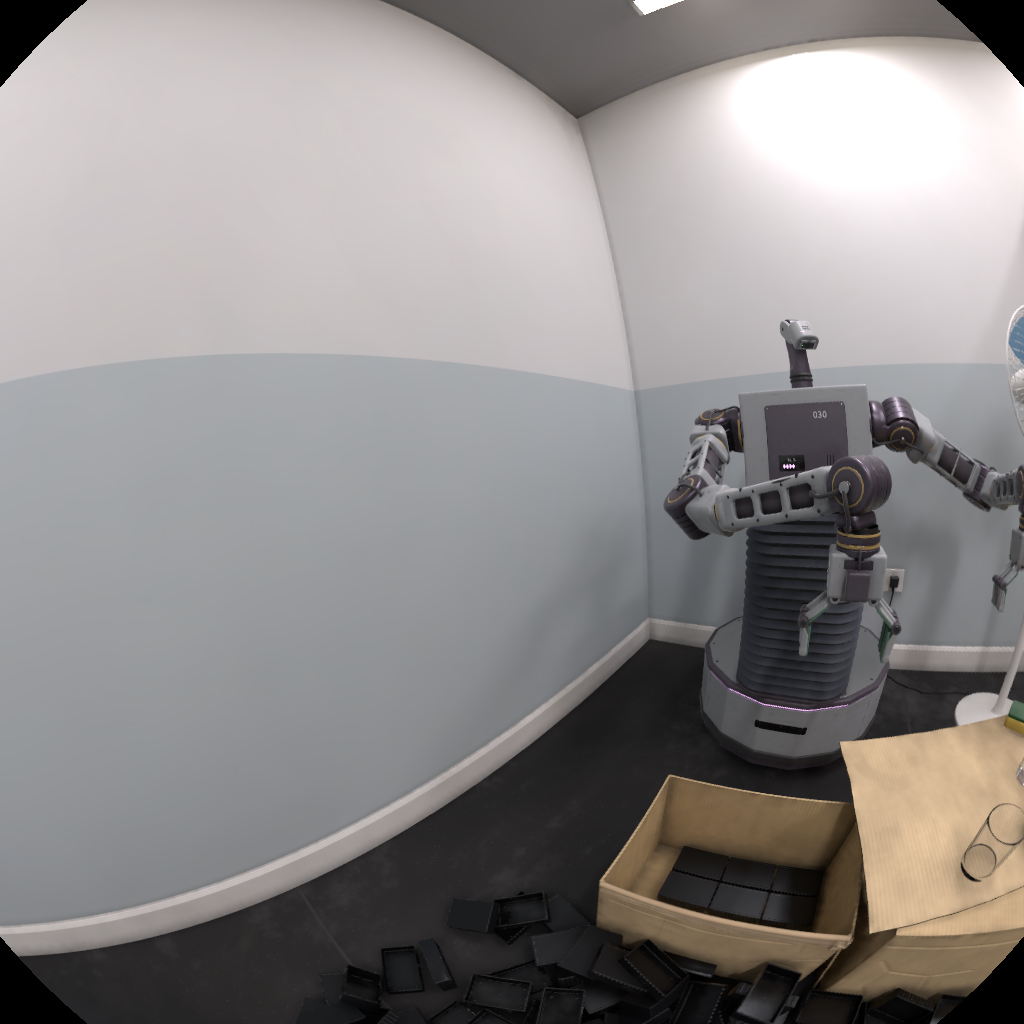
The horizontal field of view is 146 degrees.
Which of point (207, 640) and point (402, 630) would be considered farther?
point (402, 630)

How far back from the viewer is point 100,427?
374 mm

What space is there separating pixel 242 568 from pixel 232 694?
0.754 feet

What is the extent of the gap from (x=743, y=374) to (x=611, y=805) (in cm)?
145.6

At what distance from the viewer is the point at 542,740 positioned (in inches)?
43.55

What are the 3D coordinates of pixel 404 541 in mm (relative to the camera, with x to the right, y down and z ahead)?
(-223, 61, 811)

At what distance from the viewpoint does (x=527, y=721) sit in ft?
3.56

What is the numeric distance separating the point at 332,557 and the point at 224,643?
26.1cm

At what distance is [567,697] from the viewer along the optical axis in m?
1.23

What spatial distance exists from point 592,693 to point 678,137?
2.37 m

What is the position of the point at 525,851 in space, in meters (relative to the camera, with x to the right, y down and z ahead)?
(0.031, 0.771, 0.681)

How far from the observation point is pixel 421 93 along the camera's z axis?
2.398 feet

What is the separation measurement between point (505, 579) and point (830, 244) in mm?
1627

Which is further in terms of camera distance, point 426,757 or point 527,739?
point 527,739

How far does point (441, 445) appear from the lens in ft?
2.88

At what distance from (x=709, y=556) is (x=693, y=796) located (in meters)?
1.06

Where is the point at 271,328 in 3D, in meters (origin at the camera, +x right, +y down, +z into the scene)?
(-0.435, -0.332, 0.582)

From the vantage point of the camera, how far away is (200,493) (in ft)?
1.68

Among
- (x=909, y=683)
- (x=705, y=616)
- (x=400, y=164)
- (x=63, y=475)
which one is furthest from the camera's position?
(x=705, y=616)

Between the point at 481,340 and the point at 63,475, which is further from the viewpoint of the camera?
the point at 481,340

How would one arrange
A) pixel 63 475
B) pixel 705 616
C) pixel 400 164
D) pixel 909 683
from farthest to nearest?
pixel 705 616 → pixel 909 683 → pixel 400 164 → pixel 63 475

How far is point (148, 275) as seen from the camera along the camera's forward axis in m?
0.39

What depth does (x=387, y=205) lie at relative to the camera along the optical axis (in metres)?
0.72
